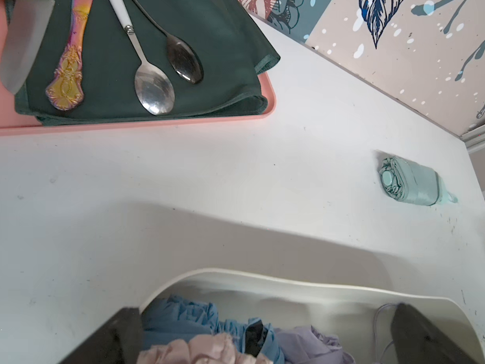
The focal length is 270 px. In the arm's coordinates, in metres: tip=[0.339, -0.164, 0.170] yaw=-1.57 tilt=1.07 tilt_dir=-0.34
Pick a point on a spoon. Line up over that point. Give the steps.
Spoon: at (154, 89)
Where the gripper would land: (184, 319)
Gap right in the picture ~ -0.050 m
Gap up in the picture ~ 0.194 m
Picture right, in the arm's axes = (cos(yaw), sin(yaw)) = (cos(-1.57), sin(-1.57)) = (0.001, -1.000)
Picture up, in the arm's axes = (-sin(yaw), cos(yaw)) = (1.000, 0.001)
Move = gap right * picture right + gap up * picture up = -0.050 * (0.001, -1.000) + 0.194 * (1.000, 0.001) = (0.194, 0.050) m
New position = tip + move = (0.339, -0.164) + (0.194, 0.050) = (0.533, -0.114) m
Length of the move = sqrt(0.194**2 + 0.050**2) = 0.200 m
Already lined up (within 0.02 m)? 0.200 >= 0.02, so no
